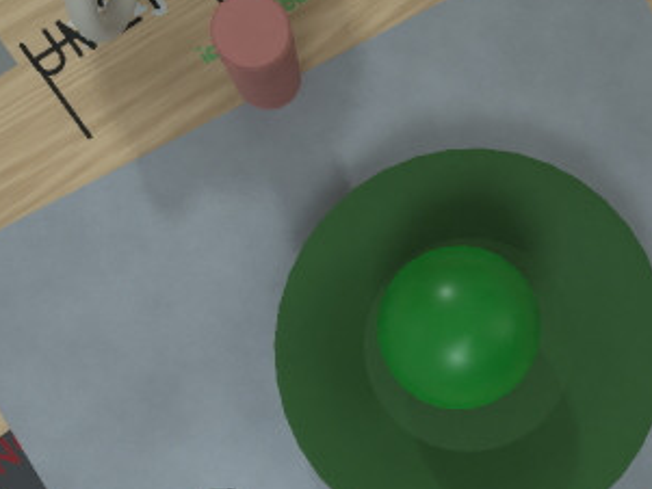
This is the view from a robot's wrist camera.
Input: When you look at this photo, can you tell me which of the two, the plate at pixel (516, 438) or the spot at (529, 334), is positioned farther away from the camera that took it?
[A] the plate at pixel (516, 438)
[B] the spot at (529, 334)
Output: A
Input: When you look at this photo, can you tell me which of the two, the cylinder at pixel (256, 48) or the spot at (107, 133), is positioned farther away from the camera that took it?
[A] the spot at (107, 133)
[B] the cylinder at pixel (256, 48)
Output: A
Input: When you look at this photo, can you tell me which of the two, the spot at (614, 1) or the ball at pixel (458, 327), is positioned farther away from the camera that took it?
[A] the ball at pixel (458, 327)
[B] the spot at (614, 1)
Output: B
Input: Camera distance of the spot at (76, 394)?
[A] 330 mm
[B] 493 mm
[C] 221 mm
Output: A
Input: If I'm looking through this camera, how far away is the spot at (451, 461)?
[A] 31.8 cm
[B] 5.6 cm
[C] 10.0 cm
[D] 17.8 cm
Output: A
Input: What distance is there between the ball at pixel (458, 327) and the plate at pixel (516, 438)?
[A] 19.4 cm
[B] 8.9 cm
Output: B
